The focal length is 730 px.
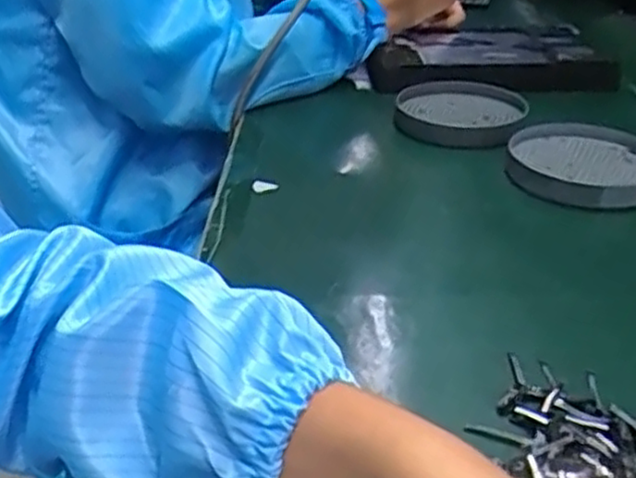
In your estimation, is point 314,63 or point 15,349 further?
point 314,63

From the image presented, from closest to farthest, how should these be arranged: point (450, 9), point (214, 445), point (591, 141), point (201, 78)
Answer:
point (214, 445) → point (591, 141) → point (201, 78) → point (450, 9)

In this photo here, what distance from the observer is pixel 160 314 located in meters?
0.270

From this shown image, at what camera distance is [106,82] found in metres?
0.680

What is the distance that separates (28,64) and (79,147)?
0.306 ft

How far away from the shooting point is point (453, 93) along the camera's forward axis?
2.302ft

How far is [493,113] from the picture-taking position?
0.669 meters

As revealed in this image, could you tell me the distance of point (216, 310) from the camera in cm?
26.4

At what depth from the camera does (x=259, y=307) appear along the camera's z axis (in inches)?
10.72

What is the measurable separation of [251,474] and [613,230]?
0.373 m

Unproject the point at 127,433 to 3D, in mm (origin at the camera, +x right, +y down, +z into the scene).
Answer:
(-73, 74, 277)

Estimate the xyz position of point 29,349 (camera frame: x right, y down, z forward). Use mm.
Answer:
(-118, 45, 296)

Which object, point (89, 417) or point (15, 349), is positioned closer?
point (89, 417)

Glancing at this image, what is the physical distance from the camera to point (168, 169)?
29.73 inches

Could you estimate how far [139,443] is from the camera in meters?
0.278

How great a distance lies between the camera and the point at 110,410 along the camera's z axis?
276mm

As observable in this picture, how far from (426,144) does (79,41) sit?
0.328 m

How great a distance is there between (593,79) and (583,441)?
55.3 cm

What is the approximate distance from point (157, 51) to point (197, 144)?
0.376ft

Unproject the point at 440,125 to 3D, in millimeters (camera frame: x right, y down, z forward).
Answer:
(105, -97, 623)

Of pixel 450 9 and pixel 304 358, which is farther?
pixel 450 9

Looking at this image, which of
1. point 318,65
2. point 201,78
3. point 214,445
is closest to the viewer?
point 214,445

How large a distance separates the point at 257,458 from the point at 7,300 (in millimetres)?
133
